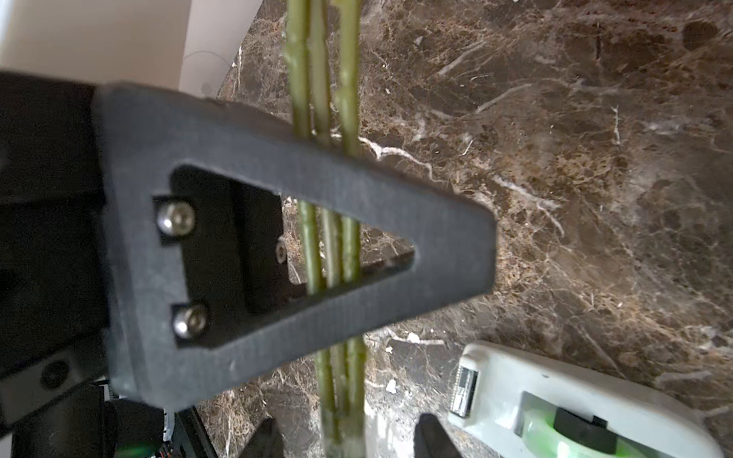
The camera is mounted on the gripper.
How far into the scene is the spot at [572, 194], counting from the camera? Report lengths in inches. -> about 9.4 inches
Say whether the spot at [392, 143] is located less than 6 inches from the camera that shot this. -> no
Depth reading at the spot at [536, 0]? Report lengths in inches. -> about 11.1 inches
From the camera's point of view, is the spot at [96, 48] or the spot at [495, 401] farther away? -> the spot at [495, 401]
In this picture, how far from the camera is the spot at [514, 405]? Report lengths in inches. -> about 7.9 inches
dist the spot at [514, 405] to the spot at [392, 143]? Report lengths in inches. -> about 8.4 inches
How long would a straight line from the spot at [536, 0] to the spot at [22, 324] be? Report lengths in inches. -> about 13.6 inches
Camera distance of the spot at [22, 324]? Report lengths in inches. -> about 2.3 inches
